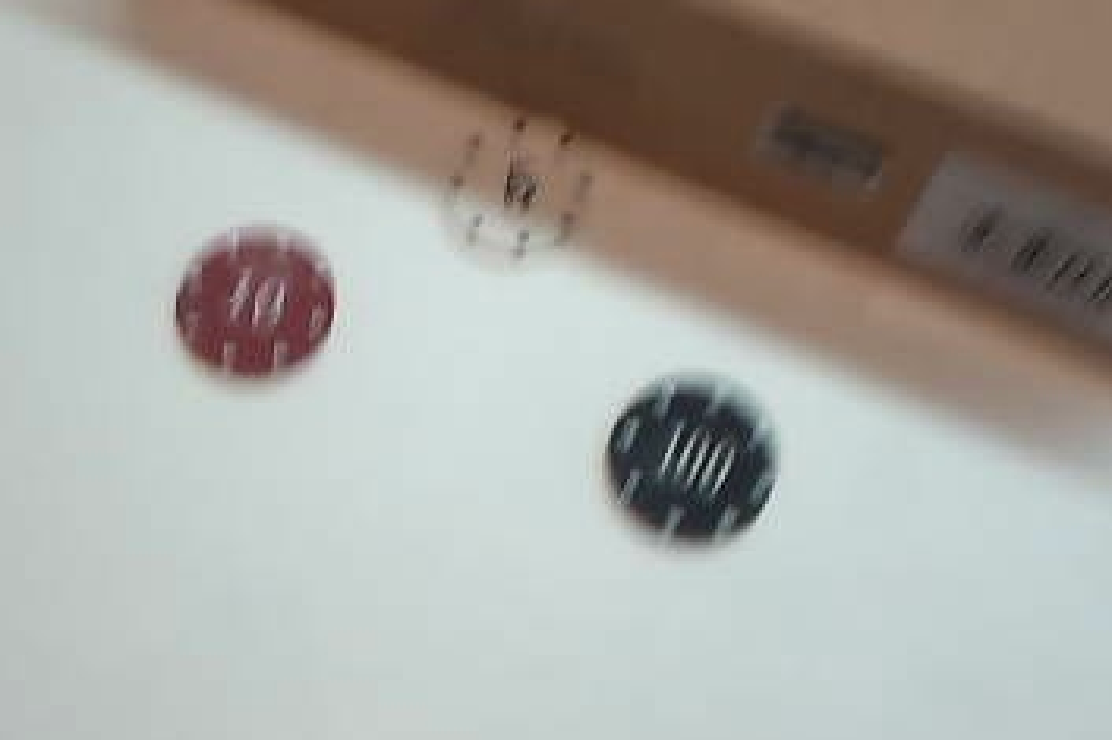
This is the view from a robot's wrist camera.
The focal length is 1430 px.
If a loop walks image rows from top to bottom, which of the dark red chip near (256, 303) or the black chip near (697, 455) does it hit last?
The black chip.

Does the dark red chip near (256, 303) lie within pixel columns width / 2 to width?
No.

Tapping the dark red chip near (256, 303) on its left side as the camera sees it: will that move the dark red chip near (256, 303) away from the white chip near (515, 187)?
No.

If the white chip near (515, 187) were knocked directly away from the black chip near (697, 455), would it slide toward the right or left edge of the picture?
Left.

